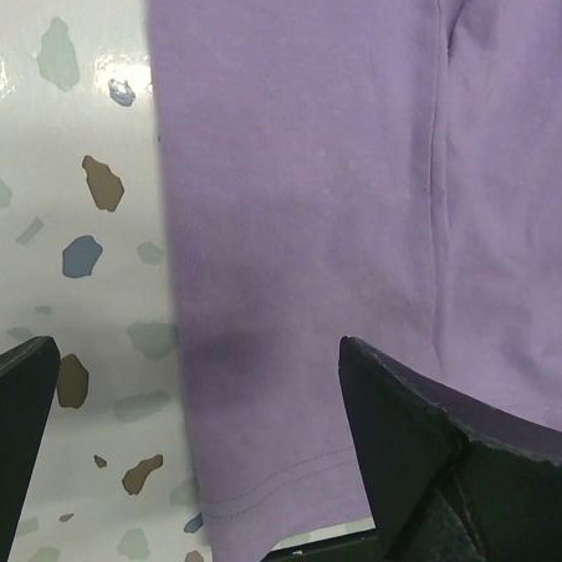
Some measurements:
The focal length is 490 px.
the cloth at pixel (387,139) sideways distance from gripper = 72 mm right
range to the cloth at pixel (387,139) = 186 mm
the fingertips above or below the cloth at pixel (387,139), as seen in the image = below
